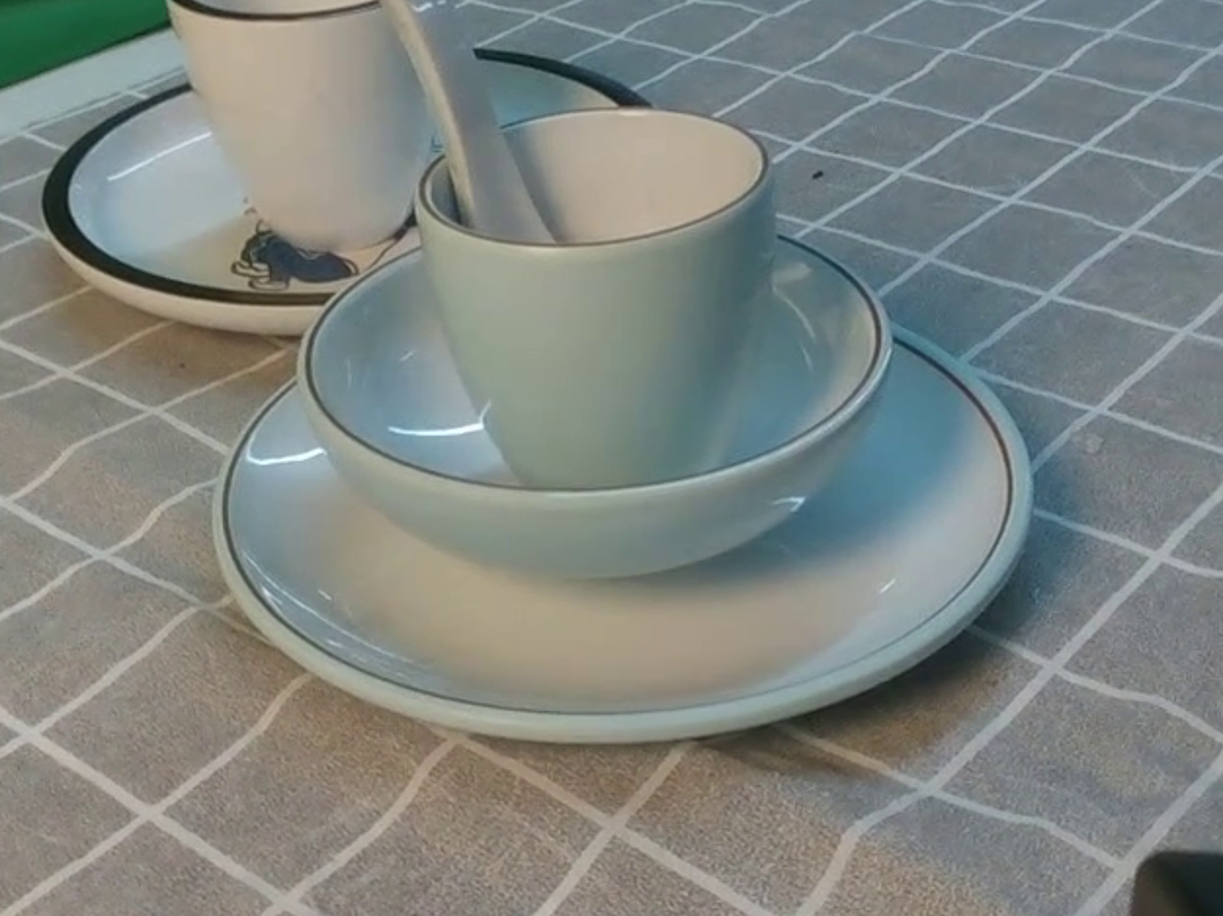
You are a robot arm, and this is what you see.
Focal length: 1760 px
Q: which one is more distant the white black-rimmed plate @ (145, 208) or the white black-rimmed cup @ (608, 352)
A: the white black-rimmed plate
